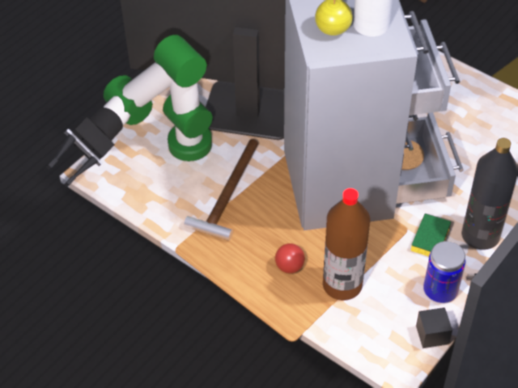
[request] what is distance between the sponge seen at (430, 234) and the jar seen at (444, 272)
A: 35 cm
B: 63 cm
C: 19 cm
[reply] C: 19 cm
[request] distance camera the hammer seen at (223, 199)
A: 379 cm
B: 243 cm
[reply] B: 243 cm
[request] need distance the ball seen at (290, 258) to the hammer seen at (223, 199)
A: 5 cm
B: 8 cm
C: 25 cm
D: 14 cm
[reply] C: 25 cm
